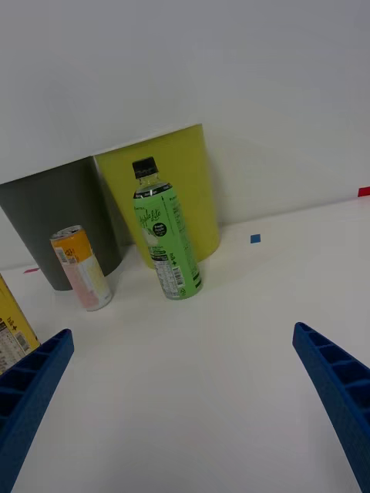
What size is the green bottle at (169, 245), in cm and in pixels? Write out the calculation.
Physical span ≈ 20.6 cm
Edge pixels: (141, 160), (187, 297)
Span in the image = sqrt((187 - 141)^2 + (297 - 160)^2) = 145 px
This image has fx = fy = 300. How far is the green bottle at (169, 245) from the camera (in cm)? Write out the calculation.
Depth = focal length * physical span / span in the image = 300 * 20.6 / 145 = 42.6 cm
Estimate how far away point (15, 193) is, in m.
0.50
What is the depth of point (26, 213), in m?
0.52
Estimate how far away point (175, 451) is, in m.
0.25
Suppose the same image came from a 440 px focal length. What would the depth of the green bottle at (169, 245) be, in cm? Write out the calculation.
Depth = focal length * physical span / span in the image = 440 * 20.6 / 145 = 62.5 cm
